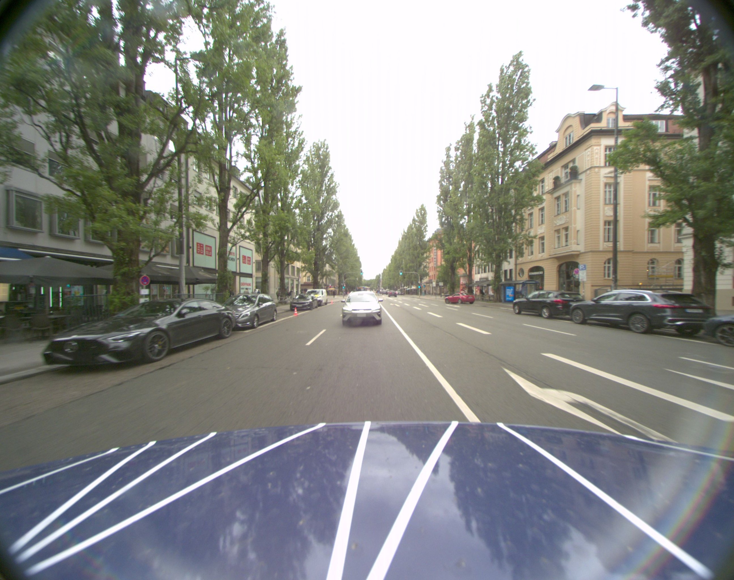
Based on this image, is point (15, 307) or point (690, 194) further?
point (15, 307)

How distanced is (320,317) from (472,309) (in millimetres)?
12244

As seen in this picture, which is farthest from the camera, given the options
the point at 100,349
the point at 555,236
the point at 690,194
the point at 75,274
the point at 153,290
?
the point at 555,236

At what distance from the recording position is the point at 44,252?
1264 centimetres

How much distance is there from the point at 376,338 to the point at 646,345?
817 centimetres

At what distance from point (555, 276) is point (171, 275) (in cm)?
3922

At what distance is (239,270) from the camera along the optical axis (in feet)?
113

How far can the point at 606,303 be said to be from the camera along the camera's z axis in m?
11.2

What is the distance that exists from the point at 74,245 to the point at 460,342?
21.9 metres

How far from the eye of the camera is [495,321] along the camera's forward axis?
13.4 metres

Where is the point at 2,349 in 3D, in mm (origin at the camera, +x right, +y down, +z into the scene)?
(-11088, 1699, 7805)

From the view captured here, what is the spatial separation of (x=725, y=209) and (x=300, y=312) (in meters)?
23.3

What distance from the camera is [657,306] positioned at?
9129mm

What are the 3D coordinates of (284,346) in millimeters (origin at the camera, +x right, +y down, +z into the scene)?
(-2637, 1668, 8065)

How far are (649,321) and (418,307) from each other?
15.4 metres

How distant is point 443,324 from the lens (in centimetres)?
1171

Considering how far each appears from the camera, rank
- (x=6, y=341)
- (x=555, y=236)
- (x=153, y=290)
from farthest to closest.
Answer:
(x=555, y=236) > (x=153, y=290) > (x=6, y=341)

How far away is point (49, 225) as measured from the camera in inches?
552

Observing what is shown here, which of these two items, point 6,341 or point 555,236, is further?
point 555,236

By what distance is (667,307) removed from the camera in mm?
8877

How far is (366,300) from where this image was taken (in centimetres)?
1410

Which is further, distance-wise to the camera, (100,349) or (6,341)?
(6,341)

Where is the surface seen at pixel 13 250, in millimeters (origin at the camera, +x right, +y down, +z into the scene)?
(-15913, -1888, 11550)
